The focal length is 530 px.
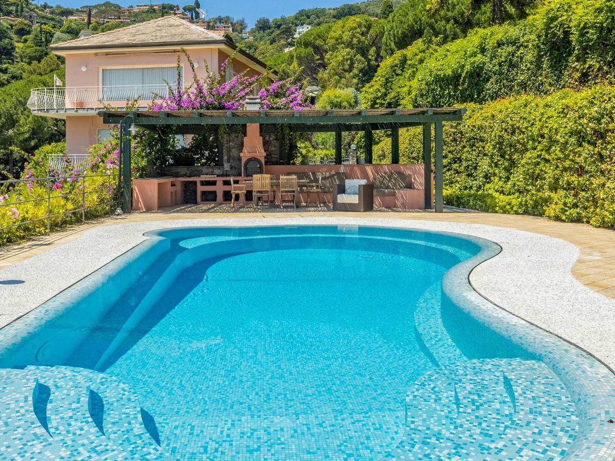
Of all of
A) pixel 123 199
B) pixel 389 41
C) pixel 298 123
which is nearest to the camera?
pixel 123 199

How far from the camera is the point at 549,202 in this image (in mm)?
10909

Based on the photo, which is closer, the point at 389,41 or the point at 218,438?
the point at 218,438

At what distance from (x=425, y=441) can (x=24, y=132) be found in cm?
2874

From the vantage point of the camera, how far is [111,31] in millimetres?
22629

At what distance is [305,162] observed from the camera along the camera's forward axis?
2303 centimetres

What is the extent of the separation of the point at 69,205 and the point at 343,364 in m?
7.97

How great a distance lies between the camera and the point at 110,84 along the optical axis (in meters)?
21.6

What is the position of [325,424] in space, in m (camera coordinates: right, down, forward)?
(0.11, 1.14, 3.32)

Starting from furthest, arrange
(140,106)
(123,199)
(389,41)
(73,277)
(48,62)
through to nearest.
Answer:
(48,62)
(389,41)
(140,106)
(123,199)
(73,277)

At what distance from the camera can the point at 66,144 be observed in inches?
896

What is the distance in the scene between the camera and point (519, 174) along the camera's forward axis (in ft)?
38.3

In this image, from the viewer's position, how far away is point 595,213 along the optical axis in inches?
380

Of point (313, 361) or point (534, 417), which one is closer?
point (534, 417)

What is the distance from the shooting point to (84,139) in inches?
889

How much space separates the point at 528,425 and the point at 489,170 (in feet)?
35.1

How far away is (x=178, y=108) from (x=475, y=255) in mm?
10364

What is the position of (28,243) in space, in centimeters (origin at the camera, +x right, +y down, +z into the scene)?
(-429, 16, 826)

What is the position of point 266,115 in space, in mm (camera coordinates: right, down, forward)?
(-958, -2698, 12081)

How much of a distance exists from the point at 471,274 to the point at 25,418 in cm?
466

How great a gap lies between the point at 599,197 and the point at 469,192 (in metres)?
4.46

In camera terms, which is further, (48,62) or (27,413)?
(48,62)

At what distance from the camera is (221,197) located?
1440cm
